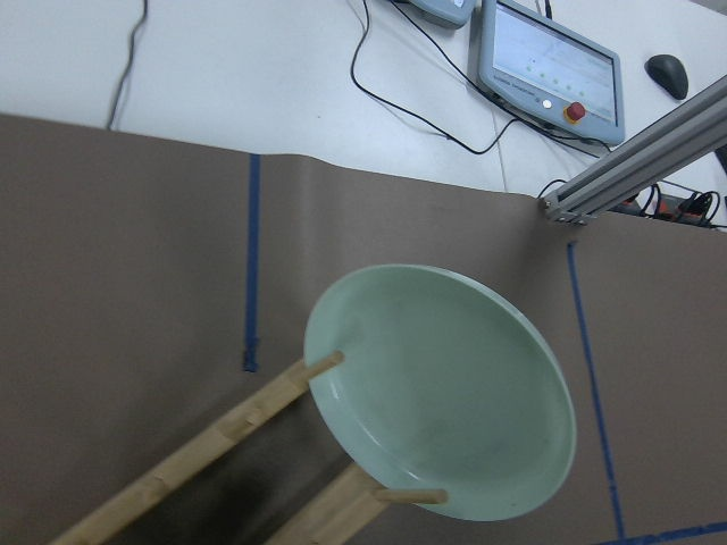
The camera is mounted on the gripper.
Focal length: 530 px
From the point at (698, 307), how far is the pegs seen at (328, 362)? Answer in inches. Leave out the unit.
23.4
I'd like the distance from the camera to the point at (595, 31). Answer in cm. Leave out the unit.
104.5
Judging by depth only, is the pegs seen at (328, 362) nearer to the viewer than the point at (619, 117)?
yes
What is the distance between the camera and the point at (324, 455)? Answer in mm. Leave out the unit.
461
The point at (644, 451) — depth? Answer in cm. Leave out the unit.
60.6
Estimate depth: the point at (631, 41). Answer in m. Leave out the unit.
1.086
